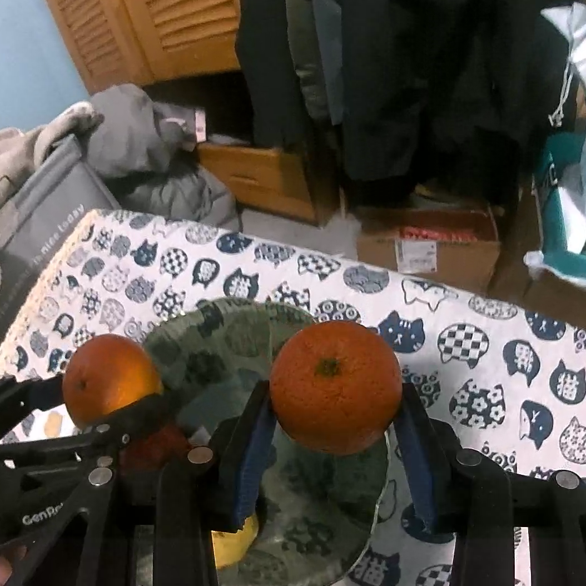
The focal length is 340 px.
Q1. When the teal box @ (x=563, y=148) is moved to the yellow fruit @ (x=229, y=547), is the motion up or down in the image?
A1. down

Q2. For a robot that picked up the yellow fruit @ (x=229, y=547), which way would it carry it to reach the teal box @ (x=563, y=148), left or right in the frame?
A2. right

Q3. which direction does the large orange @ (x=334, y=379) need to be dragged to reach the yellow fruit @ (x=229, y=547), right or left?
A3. left

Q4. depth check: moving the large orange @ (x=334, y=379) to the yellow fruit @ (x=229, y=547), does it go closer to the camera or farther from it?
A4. farther

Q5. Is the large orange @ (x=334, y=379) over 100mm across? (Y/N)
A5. N

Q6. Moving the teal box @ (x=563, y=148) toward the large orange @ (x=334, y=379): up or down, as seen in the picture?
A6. down

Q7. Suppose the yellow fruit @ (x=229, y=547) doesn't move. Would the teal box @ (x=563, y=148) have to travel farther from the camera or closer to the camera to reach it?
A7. closer

